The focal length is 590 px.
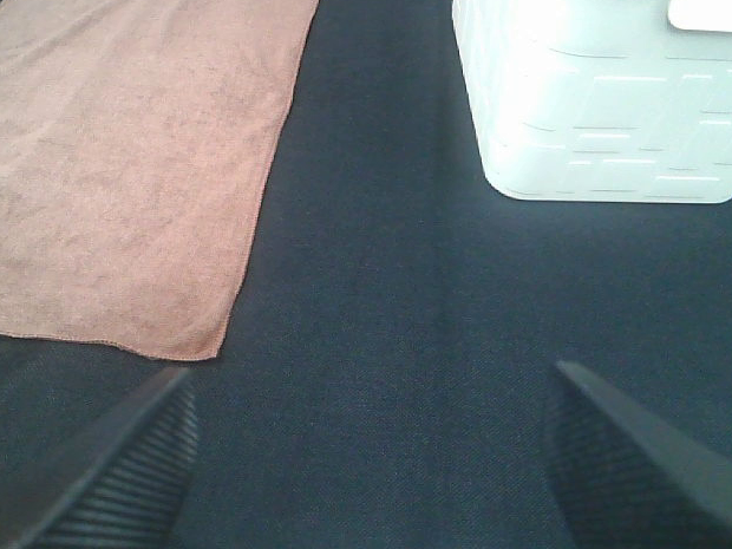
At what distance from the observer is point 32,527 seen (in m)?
0.07

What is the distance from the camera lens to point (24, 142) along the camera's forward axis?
1.616ft

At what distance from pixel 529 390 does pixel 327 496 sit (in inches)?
5.61

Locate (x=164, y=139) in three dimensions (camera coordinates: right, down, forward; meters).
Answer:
(-0.172, -0.115, 0.505)

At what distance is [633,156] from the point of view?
0.43 metres

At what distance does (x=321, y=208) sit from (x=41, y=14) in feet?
1.29

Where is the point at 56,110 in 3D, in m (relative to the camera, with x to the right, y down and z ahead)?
(-0.272, -0.144, 0.519)

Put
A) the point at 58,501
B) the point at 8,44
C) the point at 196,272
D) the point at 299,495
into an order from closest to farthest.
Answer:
the point at 58,501, the point at 299,495, the point at 196,272, the point at 8,44

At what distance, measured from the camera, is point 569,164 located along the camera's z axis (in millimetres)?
440

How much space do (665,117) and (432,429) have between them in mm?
260

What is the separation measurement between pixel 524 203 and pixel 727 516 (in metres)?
0.43

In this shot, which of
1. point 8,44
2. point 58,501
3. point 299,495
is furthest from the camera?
point 8,44

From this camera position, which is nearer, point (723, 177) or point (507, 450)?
point (507, 450)

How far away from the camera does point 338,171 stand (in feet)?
1.62

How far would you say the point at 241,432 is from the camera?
356 millimetres

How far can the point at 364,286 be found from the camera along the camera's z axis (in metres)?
0.42

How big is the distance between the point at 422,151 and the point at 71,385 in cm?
32.3

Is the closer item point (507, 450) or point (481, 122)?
point (507, 450)

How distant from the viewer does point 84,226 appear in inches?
17.46

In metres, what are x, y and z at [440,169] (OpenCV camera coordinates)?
(0.064, -0.090, 0.501)

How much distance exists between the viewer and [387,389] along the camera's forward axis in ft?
1.24

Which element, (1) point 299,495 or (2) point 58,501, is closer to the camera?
(2) point 58,501

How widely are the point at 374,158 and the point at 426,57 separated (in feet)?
0.54
